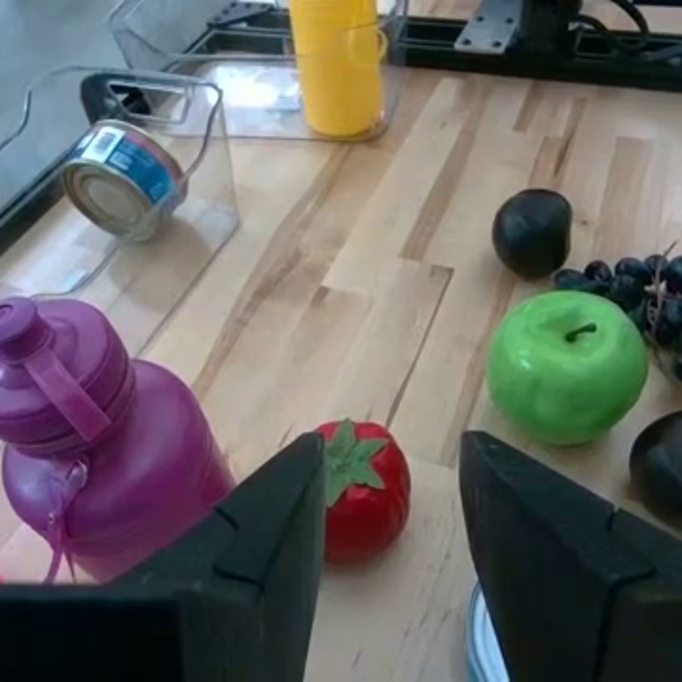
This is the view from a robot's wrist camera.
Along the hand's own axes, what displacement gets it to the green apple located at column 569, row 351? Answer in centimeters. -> right 10.1, then down 4.9, then forward 18.5
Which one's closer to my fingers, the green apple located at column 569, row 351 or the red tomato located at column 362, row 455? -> red tomato
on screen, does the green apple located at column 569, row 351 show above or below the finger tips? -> above
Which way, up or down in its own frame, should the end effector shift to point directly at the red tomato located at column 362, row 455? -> down
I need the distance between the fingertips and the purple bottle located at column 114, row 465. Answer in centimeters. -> 12.3
